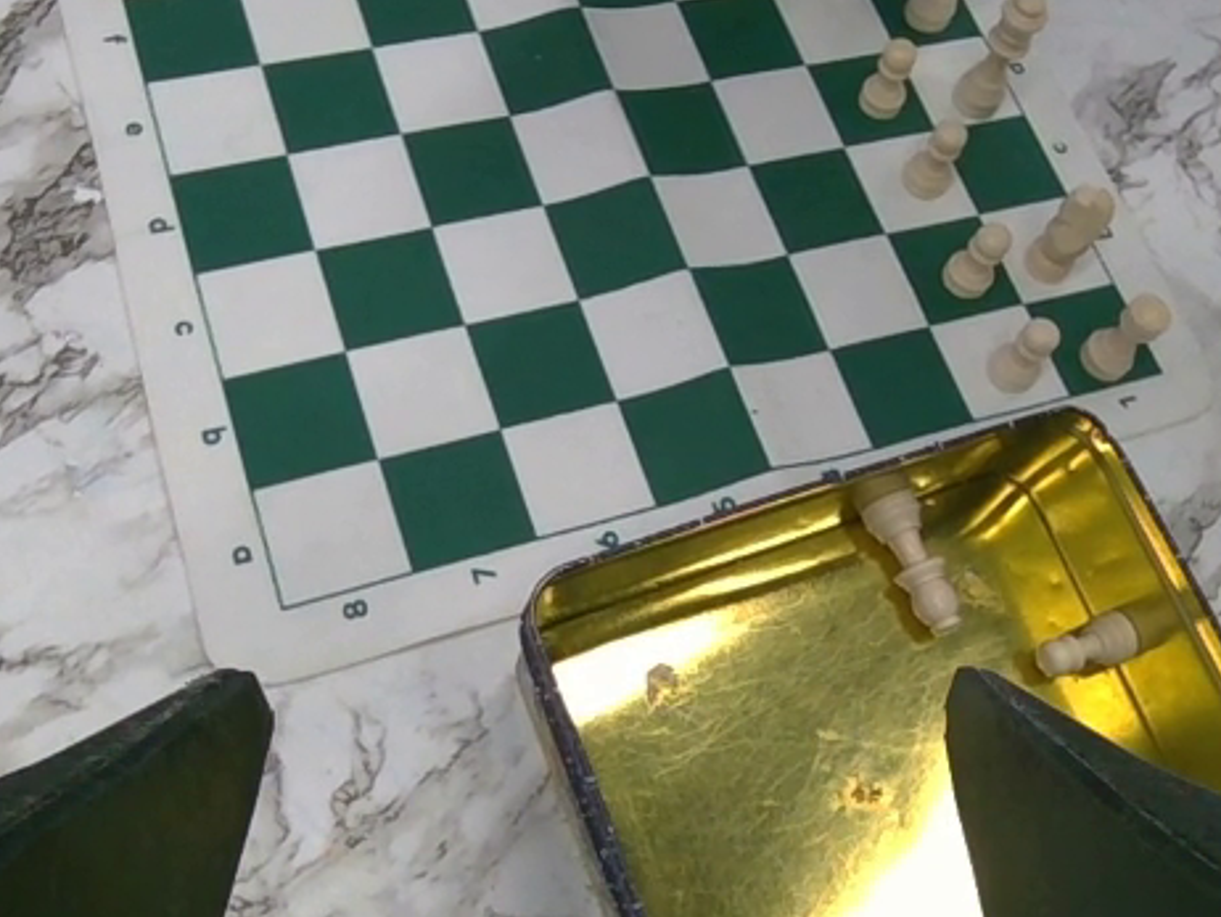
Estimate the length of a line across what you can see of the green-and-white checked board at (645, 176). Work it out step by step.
Real size ≈ 32.8 cm
Edge pixels: (129, 300), (1041, 82)
Size in the image = √((1041 - 129)² + (300 - 82)²) = 938 px
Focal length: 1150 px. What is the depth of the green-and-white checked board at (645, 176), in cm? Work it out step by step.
Depth = focal length · real size / size in the image = 1150 · 32.8 / 938 = 40.2 cm
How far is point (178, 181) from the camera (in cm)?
35.6
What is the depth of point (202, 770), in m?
0.127
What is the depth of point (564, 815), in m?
0.309
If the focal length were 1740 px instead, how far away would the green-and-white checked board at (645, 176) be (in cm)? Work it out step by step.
Depth = focal length · real size / size in the image = 1740 · 32.8 / 938 = 60.8 cm
